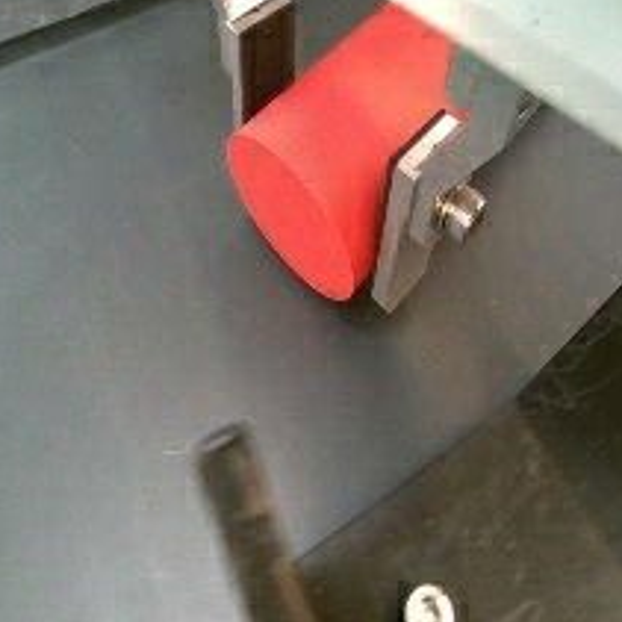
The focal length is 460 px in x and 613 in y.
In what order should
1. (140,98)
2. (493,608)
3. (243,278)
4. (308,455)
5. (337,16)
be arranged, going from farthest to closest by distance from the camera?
(337,16) > (140,98) > (243,278) > (308,455) > (493,608)

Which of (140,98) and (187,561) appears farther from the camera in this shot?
(140,98)

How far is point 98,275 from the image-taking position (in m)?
0.157

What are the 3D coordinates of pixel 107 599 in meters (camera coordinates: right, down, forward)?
(-0.051, 0.055, 0.115)

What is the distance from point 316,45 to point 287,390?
5.10 inches

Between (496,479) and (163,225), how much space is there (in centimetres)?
12.4

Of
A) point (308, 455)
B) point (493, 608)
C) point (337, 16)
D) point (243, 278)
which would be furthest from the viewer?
point (337, 16)

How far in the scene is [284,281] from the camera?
0.506 ft

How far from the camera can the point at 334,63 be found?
0.474ft

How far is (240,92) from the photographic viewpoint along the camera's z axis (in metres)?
0.145

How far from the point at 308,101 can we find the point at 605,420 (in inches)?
3.92

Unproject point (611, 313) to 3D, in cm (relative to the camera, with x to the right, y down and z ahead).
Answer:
(7.2, 0.0, 11.2)

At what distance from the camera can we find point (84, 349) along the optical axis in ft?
0.475

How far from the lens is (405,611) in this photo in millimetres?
105

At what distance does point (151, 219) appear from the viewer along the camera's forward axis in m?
0.167

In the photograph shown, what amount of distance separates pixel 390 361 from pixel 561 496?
0.051m

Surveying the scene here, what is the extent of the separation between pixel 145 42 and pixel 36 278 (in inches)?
4.11

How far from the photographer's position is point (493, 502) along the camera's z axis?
117 millimetres

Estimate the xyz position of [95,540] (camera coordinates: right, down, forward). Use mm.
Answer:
(-57, 46, 121)

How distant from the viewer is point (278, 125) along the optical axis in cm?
13.1

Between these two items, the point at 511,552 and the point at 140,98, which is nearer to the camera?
the point at 511,552

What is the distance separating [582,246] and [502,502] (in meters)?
0.080

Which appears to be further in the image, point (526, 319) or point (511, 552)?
point (526, 319)
